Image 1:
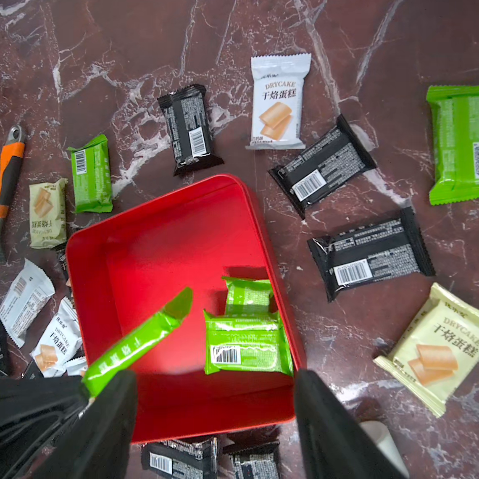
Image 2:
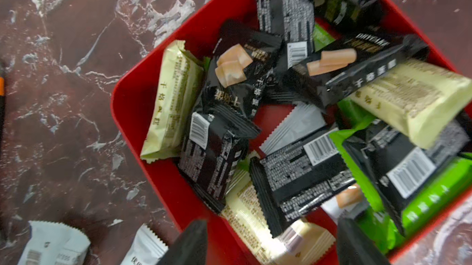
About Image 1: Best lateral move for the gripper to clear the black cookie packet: left.
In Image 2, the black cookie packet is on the right.
